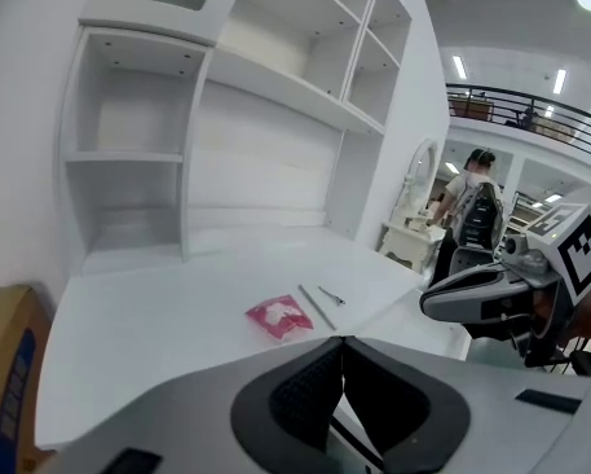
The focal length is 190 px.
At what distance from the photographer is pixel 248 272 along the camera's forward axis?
1.666ft

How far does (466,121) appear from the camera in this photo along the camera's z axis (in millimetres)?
2682

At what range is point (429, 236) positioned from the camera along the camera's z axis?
1308 mm

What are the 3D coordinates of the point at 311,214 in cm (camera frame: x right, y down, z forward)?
(7.6, -11.5, 98.5)

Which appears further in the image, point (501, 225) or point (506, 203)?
point (506, 203)

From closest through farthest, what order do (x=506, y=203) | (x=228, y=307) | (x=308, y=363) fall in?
(x=308, y=363) < (x=228, y=307) < (x=506, y=203)

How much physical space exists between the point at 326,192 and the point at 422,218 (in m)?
1.345

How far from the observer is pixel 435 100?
1.314 m

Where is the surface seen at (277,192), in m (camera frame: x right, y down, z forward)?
(-0.081, -0.193, 0.854)

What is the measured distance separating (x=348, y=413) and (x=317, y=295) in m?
0.261

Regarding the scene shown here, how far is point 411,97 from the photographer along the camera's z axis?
1111 mm

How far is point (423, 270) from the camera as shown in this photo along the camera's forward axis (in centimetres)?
133.9

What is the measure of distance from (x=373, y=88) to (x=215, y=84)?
2.192ft

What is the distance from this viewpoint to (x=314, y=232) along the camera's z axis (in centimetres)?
91.8

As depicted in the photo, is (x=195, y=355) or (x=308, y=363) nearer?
(x=308, y=363)

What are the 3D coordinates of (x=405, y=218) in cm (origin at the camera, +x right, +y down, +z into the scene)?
(92.3, -16.7, 148.2)

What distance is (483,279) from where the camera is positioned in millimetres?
152

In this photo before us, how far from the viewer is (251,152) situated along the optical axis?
28.59 inches

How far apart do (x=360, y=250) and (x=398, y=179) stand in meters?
1.000

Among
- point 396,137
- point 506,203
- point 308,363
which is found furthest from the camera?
point 506,203

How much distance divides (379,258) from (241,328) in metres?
0.618

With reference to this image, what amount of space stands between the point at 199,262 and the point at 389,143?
1307 mm

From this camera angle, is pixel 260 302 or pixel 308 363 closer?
pixel 308 363
